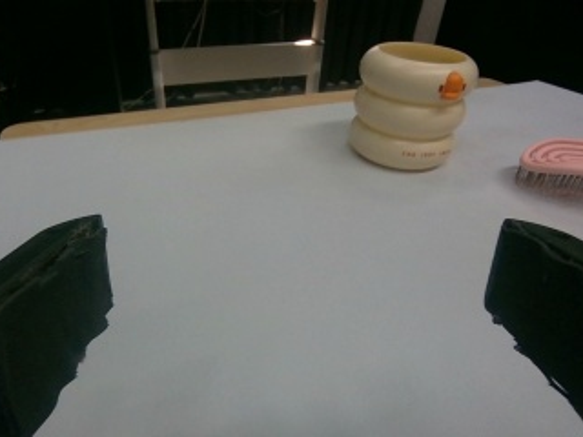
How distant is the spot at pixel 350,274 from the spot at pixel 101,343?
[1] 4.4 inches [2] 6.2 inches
2
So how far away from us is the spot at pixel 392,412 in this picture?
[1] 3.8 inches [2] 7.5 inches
2
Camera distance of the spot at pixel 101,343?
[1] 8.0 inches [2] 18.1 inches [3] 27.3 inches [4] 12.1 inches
1
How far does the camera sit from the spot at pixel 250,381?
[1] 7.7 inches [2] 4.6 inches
1
